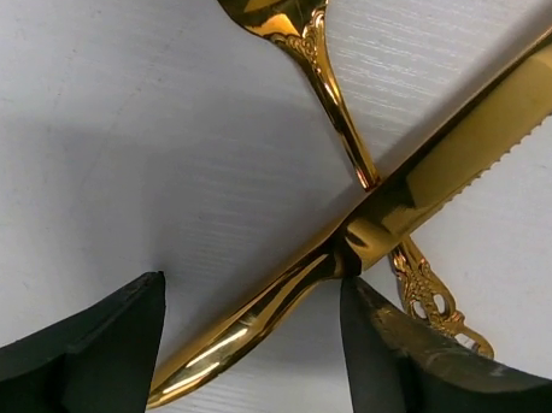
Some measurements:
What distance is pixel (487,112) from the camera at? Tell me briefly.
Approximately 11.7 cm.
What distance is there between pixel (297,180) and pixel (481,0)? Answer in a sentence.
I'd say 6.0 cm.
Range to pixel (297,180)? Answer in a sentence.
Its depth is about 13.1 cm.
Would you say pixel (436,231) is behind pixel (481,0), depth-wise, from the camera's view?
yes
